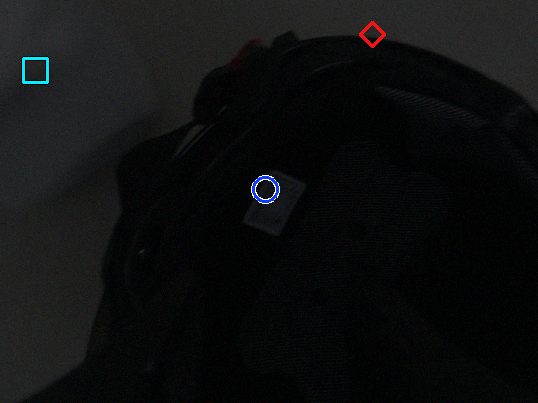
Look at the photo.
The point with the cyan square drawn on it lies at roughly 271 millimetres from the camera.
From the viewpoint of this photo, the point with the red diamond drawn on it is 377 millimetres away.
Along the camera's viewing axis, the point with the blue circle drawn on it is 316 millimetres out.
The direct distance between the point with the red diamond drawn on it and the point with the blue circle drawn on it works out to 157 millimetres.
